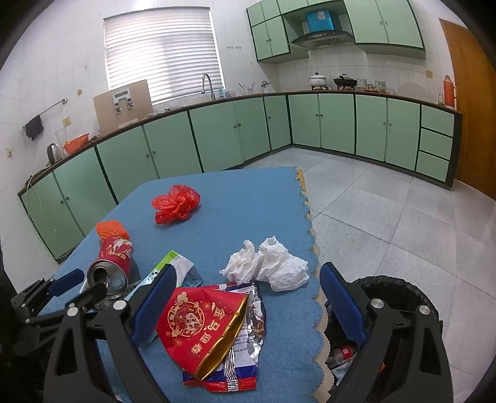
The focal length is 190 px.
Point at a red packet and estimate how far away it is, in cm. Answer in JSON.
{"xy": [200, 322], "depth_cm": 15.3}
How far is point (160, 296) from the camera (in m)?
0.09
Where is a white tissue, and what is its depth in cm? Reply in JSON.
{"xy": [272, 265], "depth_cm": 19.9}
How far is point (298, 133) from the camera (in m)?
2.28
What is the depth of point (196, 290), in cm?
17.1
